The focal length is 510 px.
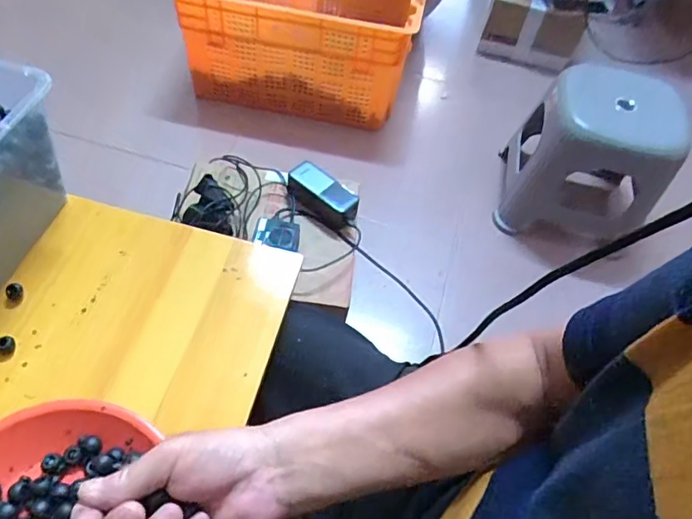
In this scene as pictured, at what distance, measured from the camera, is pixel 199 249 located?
50.3cm

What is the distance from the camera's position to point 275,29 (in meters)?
1.182

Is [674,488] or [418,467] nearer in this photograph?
[674,488]

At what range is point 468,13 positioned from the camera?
223.3 cm

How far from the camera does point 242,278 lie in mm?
503

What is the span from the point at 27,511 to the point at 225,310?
231 millimetres

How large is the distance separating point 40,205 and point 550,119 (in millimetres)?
1005

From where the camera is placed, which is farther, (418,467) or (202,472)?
(418,467)

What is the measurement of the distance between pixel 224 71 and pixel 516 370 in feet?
3.837

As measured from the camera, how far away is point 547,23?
1702mm

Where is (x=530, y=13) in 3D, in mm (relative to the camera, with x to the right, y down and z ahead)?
(614, -825, 1742)

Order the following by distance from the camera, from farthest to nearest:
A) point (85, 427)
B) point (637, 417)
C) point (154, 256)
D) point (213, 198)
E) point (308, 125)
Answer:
1. point (308, 125)
2. point (213, 198)
3. point (154, 256)
4. point (85, 427)
5. point (637, 417)

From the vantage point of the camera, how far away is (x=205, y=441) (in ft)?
1.026

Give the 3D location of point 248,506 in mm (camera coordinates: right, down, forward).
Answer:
(-60, 151, 306)

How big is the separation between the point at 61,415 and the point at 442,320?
2.970ft

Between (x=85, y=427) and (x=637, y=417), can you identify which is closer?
(x=637, y=417)

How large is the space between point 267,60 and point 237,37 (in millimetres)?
88

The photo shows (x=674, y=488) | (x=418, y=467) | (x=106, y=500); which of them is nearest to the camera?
(x=674, y=488)

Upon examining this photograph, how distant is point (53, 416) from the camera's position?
381 mm

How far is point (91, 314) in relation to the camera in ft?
1.524

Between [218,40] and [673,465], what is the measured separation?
1273mm

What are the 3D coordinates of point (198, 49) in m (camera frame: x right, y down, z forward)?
(-0.374, -0.531, 1.255)

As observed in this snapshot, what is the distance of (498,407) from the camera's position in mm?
369
